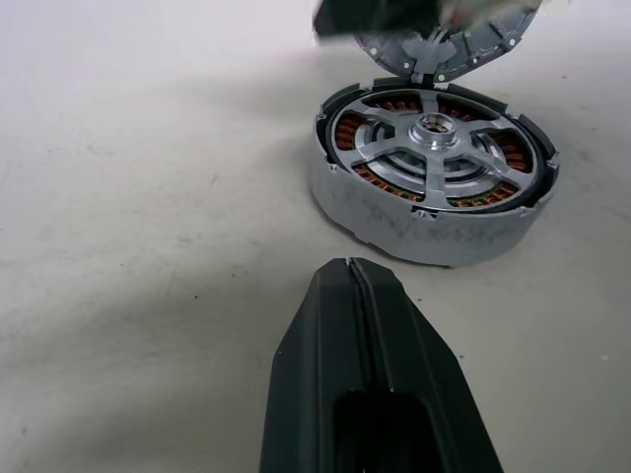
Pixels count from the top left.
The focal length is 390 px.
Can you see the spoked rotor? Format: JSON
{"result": true}
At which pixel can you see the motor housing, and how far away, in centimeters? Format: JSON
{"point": [434, 213], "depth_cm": 12}
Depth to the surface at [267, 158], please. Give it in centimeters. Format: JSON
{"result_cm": 18}
